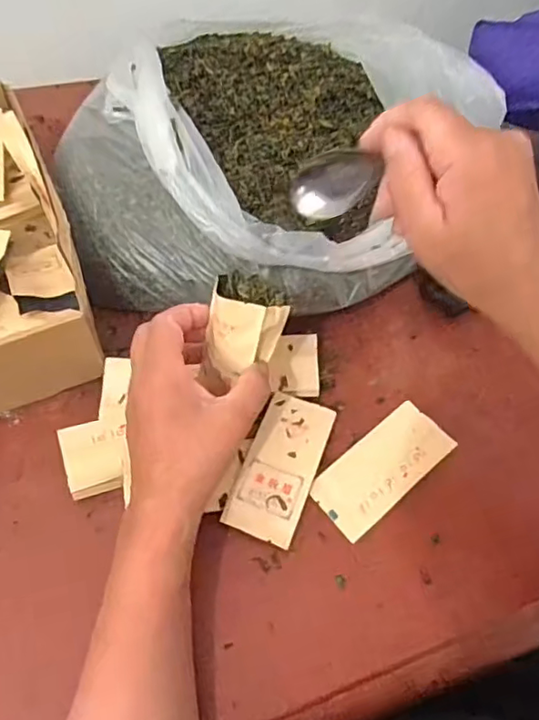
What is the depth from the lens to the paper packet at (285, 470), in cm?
42.1
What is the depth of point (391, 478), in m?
0.426
